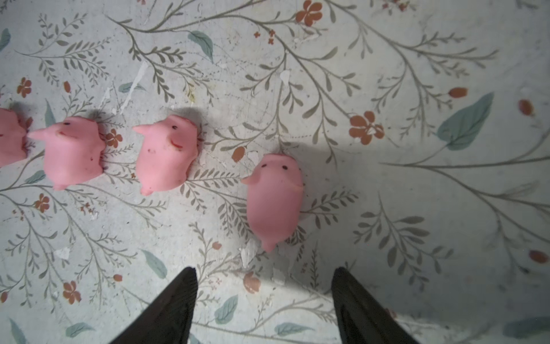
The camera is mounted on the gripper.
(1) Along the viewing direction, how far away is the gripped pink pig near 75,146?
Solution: It's about 0.132 metres away.
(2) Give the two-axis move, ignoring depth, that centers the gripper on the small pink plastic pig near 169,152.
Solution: Go 0.055 metres to the left and 0.044 metres up.
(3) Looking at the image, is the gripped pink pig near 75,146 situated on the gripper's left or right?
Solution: Pretty sure it's left.
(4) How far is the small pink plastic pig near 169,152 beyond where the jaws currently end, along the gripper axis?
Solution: Approximately 0.044 metres.
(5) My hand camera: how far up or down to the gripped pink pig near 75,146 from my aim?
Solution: That's 0.040 metres up, gripper frame.
